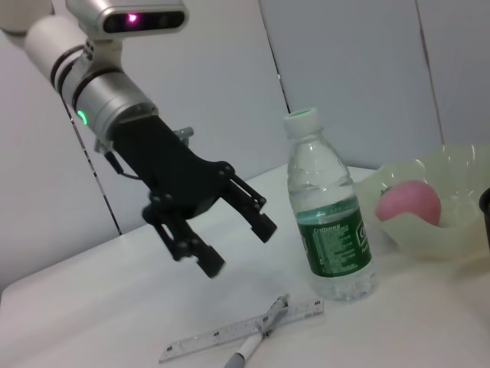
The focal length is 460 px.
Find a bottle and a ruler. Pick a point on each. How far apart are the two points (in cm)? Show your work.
Bottle: pixel (320, 184), depth ≈ 40.3 cm
Ruler: pixel (307, 310), depth ≈ 43.5 cm
Difference in the image plane ≈ 11.8 cm
Depth difference = 43.5 − 40.3 = 3.2 cm
Straight-line distance = √(difference in the image plane² + depth difference²) = √(11.8² + 3.2²) = 12.2 cm
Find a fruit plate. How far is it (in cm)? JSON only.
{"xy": [456, 170], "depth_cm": 56.3}
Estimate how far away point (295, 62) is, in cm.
86.5
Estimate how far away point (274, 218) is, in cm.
69.0
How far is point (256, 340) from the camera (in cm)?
40.3
